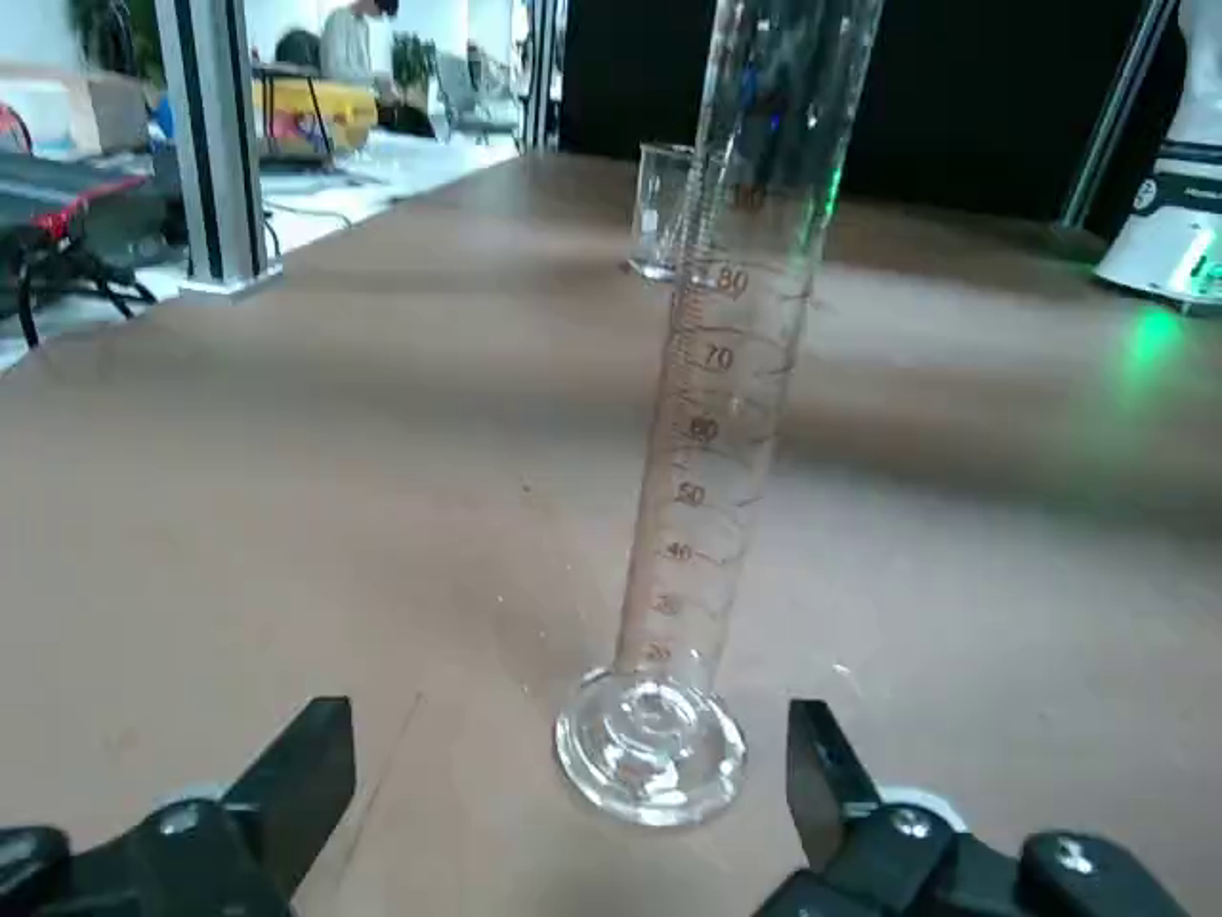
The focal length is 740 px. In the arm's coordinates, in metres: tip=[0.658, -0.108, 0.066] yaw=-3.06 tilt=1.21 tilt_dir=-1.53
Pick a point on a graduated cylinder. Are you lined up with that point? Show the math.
Graduated cylinder: pixel (713, 411)
Going straight down, the gripper lands at: (557, 891)
Gap right in the image: about 0.025 m
Gap up in the image: about 0.039 m
Image right, in the arm's axes = (cos(yaw), sin(yaw)) = (cos(-3.06), sin(-3.06)) = (-0.997, -0.082)
Image up, in the arm's axes = (-sin(yaw), cos(yaw)) = (0.082, -0.997)
Move = gap right * image right + gap up * image up = 0.025 * (-0.997, -0.082) + 0.039 * (0.082, -0.997) = (-0.022, -0.041) m
Goal = tip + move = (0.658, -0.108) + (-0.022, -0.041) = (0.636, -0.149) m
Distance to move = sqrt((-0.022)^2 + (-0.041)^2) = 0.047 m
Lined up (within 0.02 m)? 0.047 >= 0.02, so no
